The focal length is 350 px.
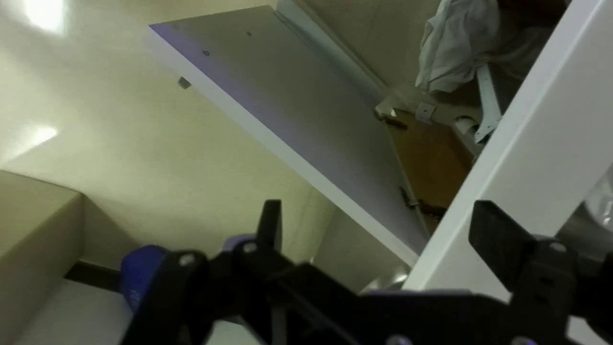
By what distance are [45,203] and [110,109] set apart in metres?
0.469

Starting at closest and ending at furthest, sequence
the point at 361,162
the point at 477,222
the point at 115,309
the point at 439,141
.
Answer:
1. the point at 477,222
2. the point at 361,162
3. the point at 439,141
4. the point at 115,309

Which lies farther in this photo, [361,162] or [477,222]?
[361,162]

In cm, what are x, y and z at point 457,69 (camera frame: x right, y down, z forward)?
(42.6, -30.2, 101.3)

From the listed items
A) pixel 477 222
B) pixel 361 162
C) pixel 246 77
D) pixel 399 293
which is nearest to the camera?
pixel 399 293

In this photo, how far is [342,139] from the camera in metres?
0.593

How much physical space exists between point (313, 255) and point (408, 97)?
775 millimetres

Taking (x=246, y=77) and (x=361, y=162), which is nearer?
(x=246, y=77)

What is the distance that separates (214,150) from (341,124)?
2.643 feet

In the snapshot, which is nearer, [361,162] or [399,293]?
[399,293]

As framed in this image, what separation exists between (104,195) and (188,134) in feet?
1.625

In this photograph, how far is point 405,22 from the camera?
112.4cm

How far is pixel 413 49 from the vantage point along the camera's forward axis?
115.9 cm

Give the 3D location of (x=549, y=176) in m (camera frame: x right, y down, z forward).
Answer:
(0.243, 0.003, 0.355)

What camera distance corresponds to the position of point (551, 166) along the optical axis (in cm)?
35.1

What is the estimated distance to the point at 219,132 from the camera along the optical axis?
51.57 inches

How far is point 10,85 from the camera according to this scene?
124.8cm

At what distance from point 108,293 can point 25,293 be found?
1.203ft

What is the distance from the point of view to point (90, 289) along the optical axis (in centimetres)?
162.5

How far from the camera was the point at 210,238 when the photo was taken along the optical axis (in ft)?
5.114

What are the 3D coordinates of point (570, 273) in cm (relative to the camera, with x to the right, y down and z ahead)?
(7.1, 2.7, 9.6)

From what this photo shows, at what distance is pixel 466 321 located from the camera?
8.5 centimetres

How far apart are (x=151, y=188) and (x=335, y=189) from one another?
1.230m
